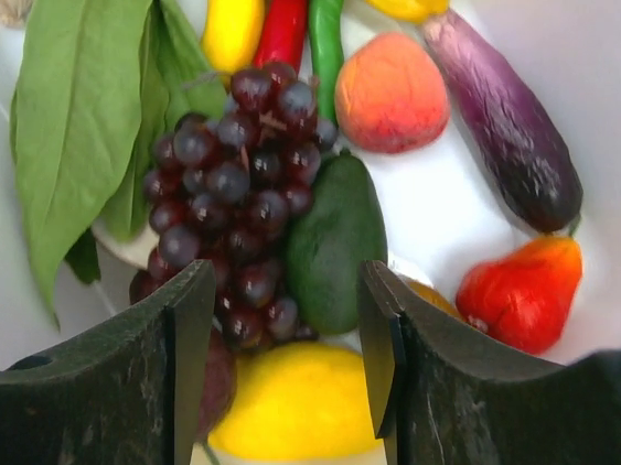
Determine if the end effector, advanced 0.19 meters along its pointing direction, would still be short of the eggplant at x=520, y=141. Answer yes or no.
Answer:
No
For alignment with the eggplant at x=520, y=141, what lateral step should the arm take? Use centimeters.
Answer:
right by 12.6
